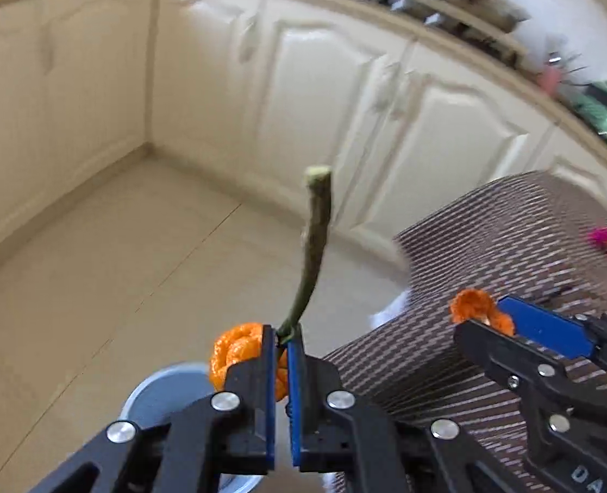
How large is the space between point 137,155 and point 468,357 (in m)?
1.38

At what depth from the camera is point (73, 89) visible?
734mm

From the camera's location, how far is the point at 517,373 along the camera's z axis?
102 mm

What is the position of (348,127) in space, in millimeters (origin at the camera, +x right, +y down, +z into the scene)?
(128, -328, 883)

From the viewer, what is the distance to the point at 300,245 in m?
1.17

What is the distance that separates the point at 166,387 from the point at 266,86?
2.704ft

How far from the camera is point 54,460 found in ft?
1.59

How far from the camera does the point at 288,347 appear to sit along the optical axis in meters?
0.11

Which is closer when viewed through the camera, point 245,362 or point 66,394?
point 245,362

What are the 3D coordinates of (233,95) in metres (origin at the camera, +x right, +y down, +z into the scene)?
(-0.210, -0.473, 0.957)

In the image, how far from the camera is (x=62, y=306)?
0.75 metres

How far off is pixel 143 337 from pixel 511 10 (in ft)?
4.57

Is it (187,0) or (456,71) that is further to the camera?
(187,0)

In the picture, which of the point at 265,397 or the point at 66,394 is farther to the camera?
the point at 66,394

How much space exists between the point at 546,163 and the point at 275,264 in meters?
0.87

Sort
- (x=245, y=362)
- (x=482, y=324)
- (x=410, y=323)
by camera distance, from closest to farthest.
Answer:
(x=245, y=362) < (x=482, y=324) < (x=410, y=323)

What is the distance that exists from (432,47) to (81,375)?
117.2 cm

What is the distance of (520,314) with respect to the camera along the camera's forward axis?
0.14 meters

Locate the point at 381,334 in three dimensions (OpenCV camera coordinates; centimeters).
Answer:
(9.3, 10.4, 38.2)

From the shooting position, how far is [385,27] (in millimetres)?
670

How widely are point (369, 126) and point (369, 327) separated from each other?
596mm

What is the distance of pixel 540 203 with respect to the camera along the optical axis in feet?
0.94

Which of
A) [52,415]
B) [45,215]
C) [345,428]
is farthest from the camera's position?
[45,215]
